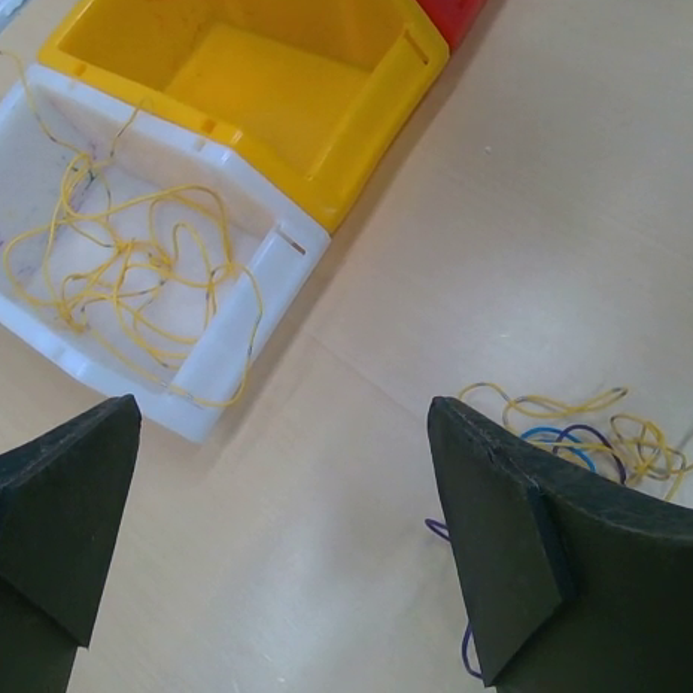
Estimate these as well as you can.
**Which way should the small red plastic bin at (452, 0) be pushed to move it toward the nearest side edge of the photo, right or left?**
right

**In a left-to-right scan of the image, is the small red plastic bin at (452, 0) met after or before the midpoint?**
after

